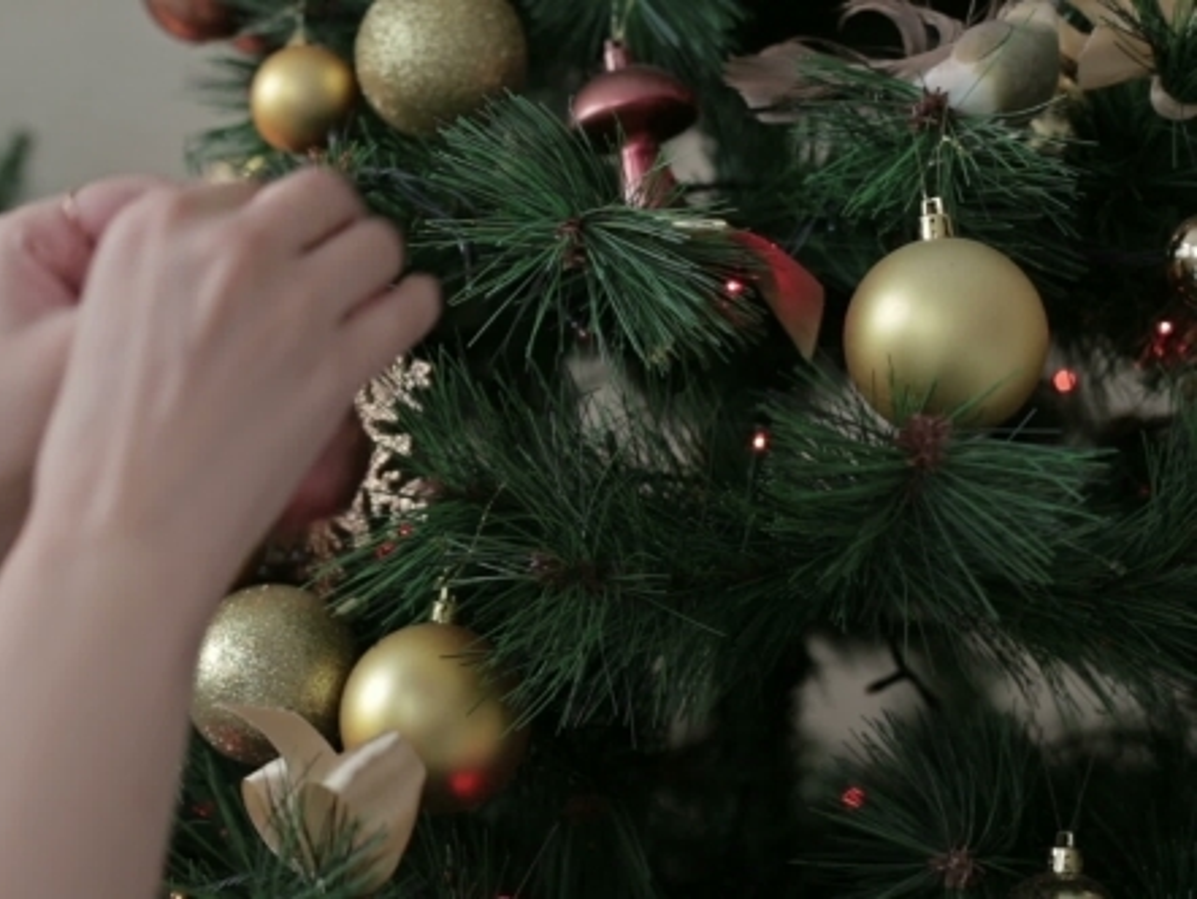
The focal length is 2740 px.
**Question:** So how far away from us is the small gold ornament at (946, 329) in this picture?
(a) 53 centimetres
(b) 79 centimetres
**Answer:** b

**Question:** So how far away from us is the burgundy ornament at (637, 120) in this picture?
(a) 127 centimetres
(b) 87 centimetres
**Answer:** b

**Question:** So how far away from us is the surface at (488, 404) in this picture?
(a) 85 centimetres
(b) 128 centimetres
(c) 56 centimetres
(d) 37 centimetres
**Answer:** a

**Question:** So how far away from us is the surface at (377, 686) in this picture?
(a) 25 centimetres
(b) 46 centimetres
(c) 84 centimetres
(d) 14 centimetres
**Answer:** c

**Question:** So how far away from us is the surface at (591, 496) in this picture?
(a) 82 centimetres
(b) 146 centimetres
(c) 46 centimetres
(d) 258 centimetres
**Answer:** a

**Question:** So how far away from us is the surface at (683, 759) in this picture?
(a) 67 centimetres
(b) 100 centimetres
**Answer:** b

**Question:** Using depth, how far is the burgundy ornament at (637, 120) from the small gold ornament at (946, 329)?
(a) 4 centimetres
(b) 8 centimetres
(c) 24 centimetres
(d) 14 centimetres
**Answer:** d

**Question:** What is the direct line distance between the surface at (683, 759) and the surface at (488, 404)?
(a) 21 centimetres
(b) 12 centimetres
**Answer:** a

